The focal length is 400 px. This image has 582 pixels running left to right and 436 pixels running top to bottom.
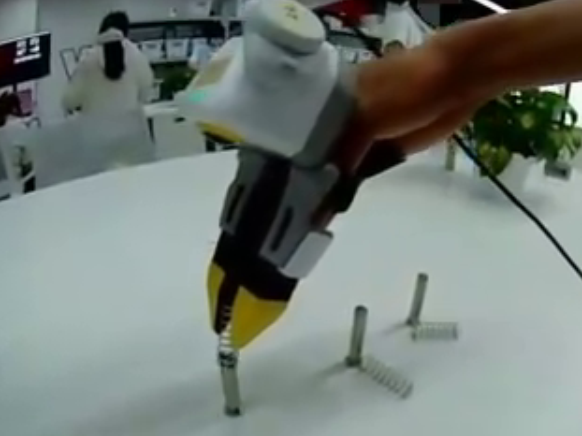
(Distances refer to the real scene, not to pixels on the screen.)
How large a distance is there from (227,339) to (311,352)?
118mm

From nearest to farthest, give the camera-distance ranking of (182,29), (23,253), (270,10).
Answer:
1. (270,10)
2. (23,253)
3. (182,29)

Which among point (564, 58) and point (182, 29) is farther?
point (182, 29)

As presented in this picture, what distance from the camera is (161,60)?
5207 millimetres

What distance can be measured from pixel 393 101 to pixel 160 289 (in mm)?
358

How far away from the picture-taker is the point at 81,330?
37.7 centimetres

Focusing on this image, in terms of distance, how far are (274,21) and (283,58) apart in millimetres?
18

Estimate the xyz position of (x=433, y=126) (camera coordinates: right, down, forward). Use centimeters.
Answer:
(8.5, -6.0, 23.1)

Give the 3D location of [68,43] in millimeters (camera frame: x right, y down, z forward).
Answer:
(-3162, -2600, 4566)

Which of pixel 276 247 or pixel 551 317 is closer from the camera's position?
pixel 276 247

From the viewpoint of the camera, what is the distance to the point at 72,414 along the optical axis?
268 mm

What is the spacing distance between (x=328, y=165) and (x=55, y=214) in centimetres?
73.9

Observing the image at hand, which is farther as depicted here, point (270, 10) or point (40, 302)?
point (40, 302)

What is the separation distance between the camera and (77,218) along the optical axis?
703 millimetres

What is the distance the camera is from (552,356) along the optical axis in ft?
1.09

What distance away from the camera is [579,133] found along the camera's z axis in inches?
29.27

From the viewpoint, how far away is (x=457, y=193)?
0.88 metres

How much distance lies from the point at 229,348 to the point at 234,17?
20.381 ft

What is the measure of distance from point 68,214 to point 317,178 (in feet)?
2.30

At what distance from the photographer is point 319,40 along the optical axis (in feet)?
0.56

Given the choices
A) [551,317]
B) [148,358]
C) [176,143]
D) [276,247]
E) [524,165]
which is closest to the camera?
[276,247]

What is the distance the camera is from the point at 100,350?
34.7 centimetres

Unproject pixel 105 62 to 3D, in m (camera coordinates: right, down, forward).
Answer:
(-1.170, -1.020, 2.167)
